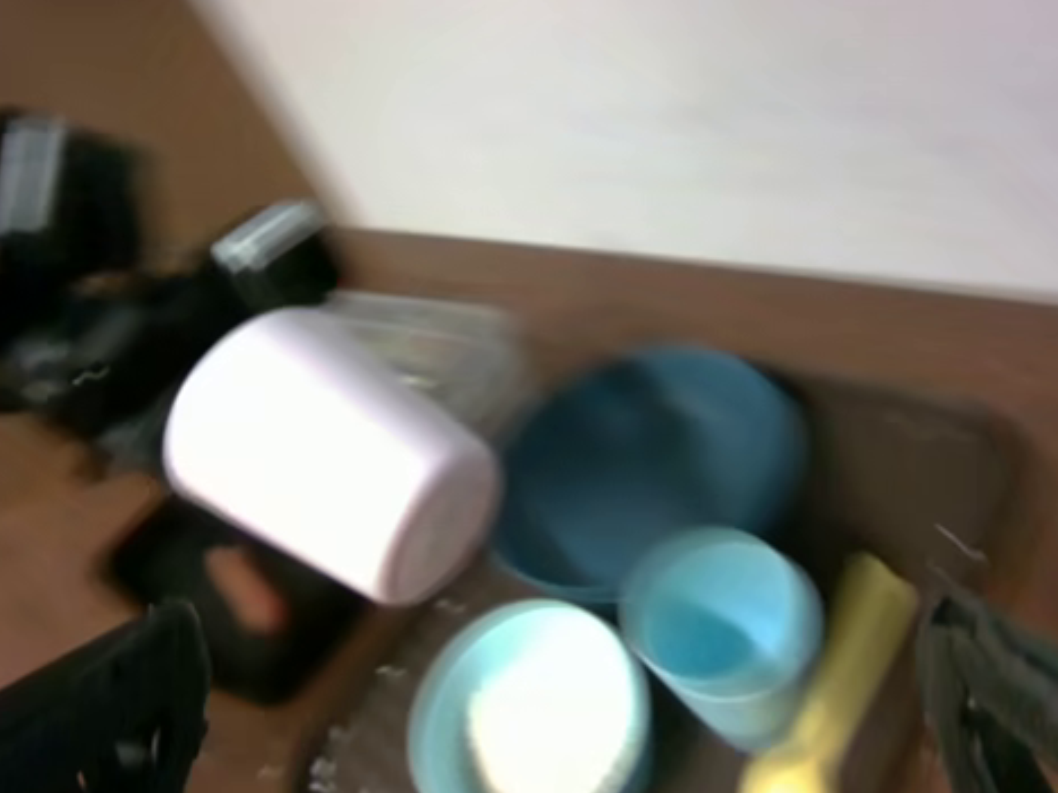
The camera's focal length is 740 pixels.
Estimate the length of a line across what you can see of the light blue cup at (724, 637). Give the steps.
Actual size ≈ 7.6 cm
Edges: (672, 690), (797, 565)
Apparent size = sqrt((797 - 672)^2 + (690 - 565)^2) = 177 px
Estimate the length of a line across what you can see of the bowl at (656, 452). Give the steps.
Actual size ≈ 20.5 cm
Edges: (490, 545), (789, 400)
Apparent size = sqrt((789 - 490)^2 + (545 - 400)^2) = 332 px
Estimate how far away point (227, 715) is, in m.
0.505
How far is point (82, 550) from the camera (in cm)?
72.8
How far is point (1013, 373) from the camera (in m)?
0.450
